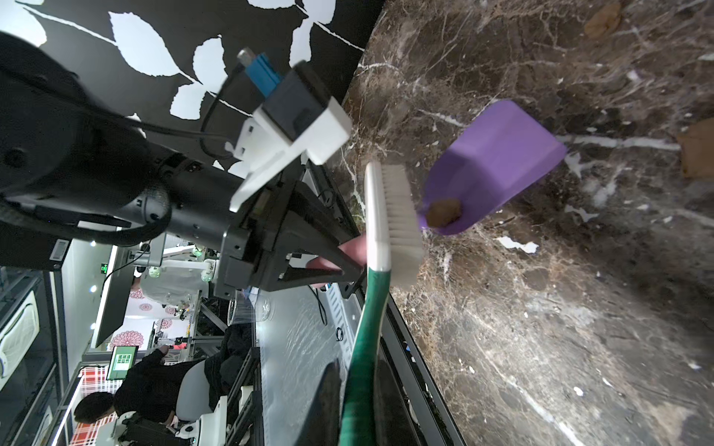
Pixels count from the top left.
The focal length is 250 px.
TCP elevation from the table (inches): 6.1
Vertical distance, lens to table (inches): 8.5
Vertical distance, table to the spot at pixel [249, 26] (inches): 7.9
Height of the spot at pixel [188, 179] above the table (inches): 8.9
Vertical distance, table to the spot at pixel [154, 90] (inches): 13.0
